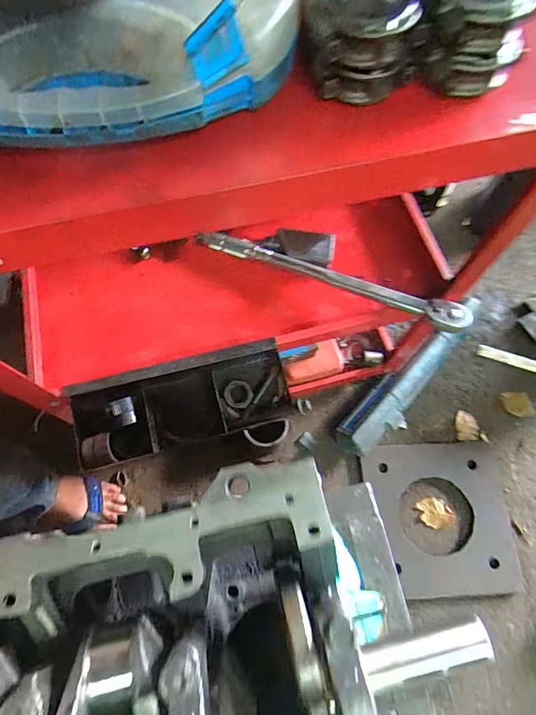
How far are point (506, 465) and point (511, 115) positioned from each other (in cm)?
80.2

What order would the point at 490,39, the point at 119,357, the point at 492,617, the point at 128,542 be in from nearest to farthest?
the point at 128,542 < the point at 490,39 < the point at 119,357 < the point at 492,617

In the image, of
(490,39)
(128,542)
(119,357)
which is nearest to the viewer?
(128,542)

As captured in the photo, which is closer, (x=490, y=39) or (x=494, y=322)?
(x=490, y=39)

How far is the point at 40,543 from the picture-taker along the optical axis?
276mm

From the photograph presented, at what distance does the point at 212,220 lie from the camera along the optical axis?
12.70 inches

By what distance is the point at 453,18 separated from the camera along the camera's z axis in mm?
302

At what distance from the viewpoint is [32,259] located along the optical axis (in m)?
0.313

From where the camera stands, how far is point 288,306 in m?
0.649

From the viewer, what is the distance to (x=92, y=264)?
64.9cm

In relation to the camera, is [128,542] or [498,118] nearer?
[128,542]

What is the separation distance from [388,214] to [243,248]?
303 millimetres

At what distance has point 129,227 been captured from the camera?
0.307 metres

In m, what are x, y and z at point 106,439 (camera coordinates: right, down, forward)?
(-0.222, 0.112, 0.558)

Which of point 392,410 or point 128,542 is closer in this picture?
point 128,542

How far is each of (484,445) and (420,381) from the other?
0.694 feet

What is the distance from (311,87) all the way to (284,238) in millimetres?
349

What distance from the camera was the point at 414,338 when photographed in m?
0.847

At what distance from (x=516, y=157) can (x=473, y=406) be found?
74.1 cm

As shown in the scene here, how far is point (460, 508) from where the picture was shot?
874 millimetres

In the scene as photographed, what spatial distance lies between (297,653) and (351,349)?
75.5 centimetres

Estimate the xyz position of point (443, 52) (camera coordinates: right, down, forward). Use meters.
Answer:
(0.139, -0.241, 0.320)

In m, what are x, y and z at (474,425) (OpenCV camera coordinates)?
(0.482, 0.157, 0.947)
